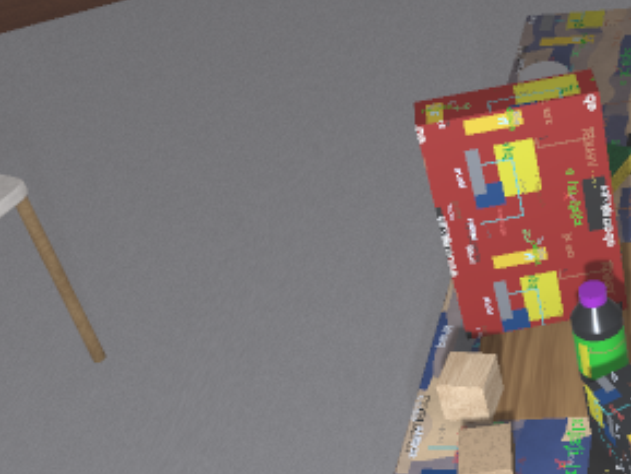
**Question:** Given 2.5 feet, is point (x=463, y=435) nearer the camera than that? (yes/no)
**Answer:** No.

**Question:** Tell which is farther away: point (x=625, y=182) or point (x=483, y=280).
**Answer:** Point (x=625, y=182).

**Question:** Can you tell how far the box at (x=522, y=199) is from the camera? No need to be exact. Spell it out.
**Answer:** Four feet.

